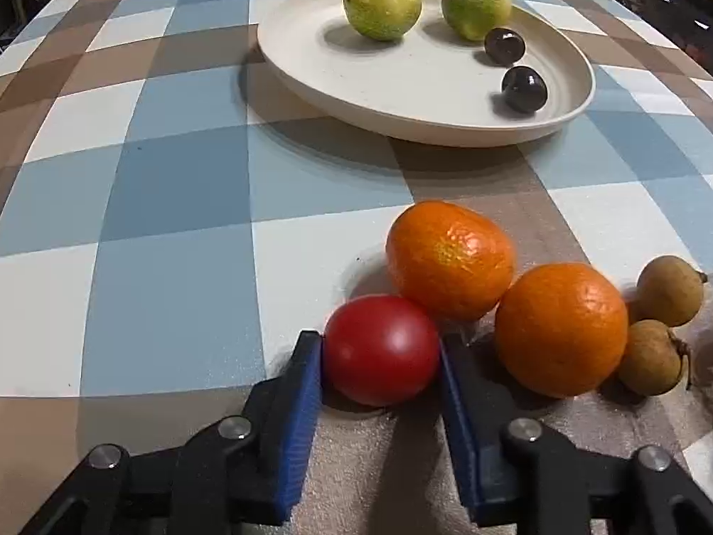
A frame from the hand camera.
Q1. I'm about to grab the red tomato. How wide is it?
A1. Best guess: 31 millimetres.

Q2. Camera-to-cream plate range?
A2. Roughly 225 millimetres from the viewpoint.

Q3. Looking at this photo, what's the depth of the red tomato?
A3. That's 107 millimetres.

